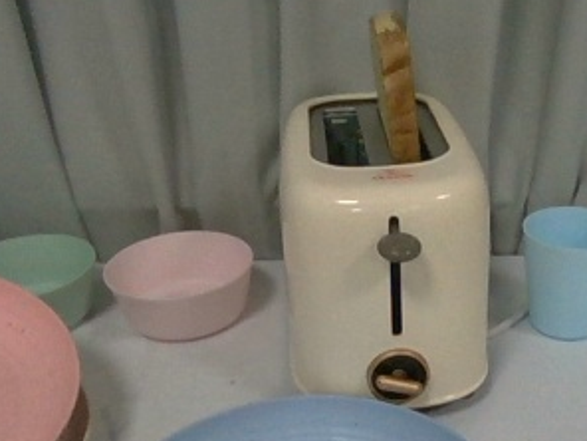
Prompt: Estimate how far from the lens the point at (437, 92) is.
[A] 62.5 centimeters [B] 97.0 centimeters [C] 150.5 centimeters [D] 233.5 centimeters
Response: A

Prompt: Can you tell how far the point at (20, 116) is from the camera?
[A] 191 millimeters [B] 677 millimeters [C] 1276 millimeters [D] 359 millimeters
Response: B

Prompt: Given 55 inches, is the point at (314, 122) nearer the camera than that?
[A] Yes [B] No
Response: A

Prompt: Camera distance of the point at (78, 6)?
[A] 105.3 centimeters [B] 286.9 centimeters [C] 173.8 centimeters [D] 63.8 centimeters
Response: D

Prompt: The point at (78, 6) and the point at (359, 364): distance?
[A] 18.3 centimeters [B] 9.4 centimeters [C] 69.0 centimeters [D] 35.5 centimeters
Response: D

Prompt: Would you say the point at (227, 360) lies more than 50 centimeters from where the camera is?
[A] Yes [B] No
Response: A

